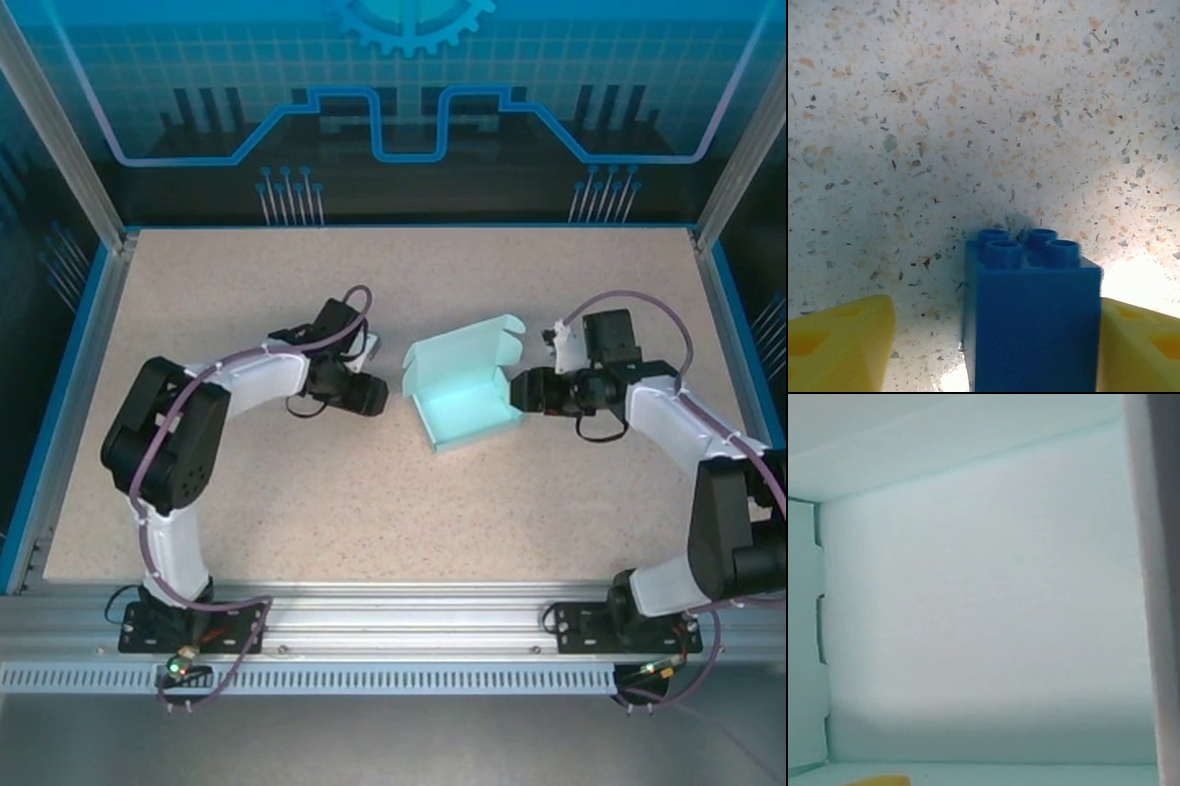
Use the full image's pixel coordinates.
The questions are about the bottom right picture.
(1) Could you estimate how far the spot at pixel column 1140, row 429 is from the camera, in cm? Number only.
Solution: 13.3
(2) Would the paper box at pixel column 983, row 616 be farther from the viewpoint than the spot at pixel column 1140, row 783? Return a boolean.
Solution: true
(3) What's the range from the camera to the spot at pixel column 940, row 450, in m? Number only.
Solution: 0.194
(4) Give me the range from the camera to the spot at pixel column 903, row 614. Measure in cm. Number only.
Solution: 22.2
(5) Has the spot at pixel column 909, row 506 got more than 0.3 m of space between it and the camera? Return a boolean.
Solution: false
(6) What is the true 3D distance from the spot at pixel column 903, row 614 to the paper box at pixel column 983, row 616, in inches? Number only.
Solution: 1.3
